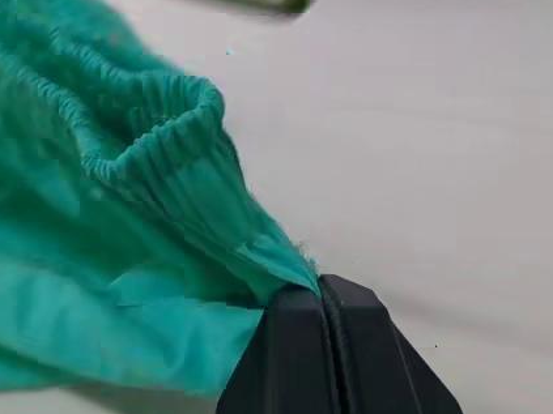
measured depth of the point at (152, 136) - 0.084 meters
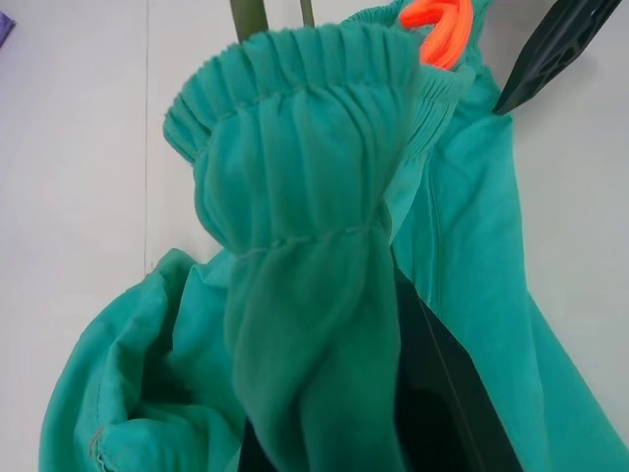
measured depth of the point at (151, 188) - 0.284 meters
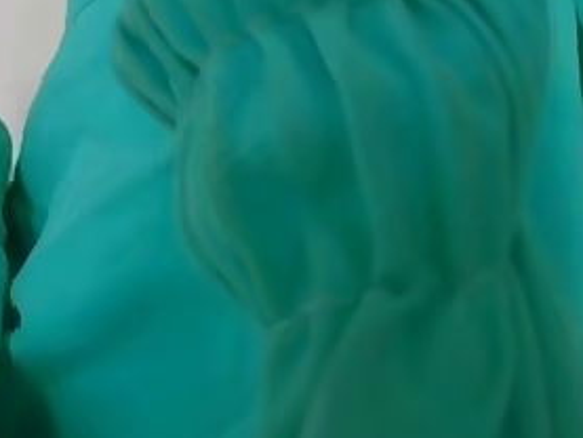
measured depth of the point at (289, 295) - 0.064 meters
